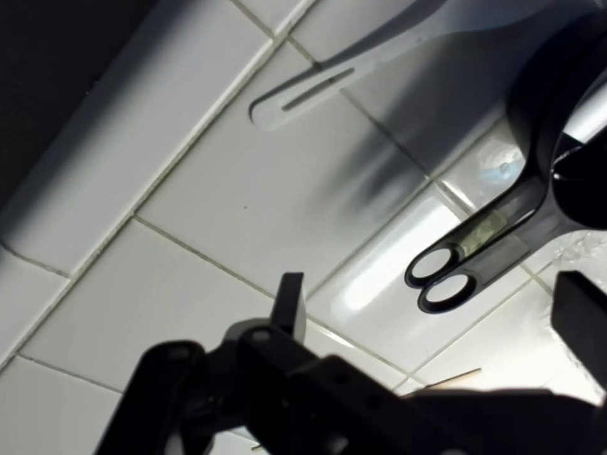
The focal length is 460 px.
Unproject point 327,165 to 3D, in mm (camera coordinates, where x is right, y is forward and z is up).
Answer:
(12, 229, 30)

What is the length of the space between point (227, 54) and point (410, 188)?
0.365 feet

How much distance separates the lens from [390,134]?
0.733 ft

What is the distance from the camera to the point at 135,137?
0.209 meters

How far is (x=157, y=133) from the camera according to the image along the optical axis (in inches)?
8.25

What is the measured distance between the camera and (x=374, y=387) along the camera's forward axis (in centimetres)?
8.8

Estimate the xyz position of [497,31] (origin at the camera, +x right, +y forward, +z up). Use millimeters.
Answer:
(87, 202, 88)

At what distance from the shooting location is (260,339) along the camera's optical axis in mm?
114

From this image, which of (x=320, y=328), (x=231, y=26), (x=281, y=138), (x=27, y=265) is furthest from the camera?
(x=320, y=328)

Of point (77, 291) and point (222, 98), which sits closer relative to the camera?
point (222, 98)

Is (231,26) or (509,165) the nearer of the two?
(231,26)

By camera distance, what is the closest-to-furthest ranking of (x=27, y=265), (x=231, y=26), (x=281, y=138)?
(x=231, y=26)
(x=281, y=138)
(x=27, y=265)

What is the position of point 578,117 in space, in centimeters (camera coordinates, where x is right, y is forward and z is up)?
(14.4, 23.1, 5.8)

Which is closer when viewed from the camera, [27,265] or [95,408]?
[27,265]

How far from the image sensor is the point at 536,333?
0.321 m

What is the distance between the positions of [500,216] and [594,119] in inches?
3.52

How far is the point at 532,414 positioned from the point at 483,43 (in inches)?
6.78

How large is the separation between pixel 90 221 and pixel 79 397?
12.9 cm

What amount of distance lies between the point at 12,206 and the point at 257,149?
11.8 cm

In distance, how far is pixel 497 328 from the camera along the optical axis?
0.313m

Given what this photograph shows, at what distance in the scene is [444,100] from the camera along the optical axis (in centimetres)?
21.7

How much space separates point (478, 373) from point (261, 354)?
28.1 cm

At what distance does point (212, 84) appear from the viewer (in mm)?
201
